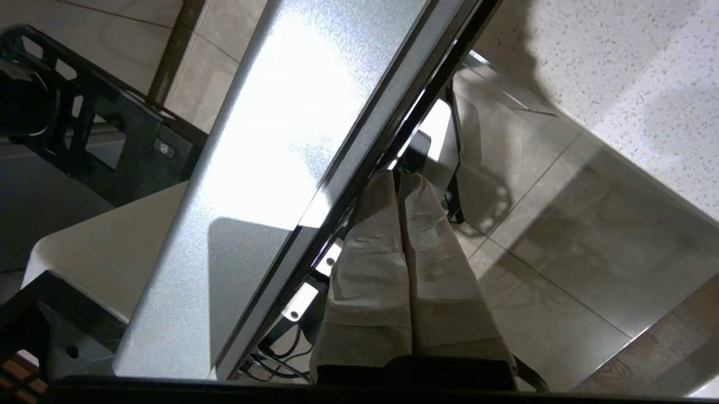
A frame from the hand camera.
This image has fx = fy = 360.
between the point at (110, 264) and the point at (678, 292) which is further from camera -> point at (678, 292)
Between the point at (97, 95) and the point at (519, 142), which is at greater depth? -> point at (519, 142)
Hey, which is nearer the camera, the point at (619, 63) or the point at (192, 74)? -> point at (619, 63)
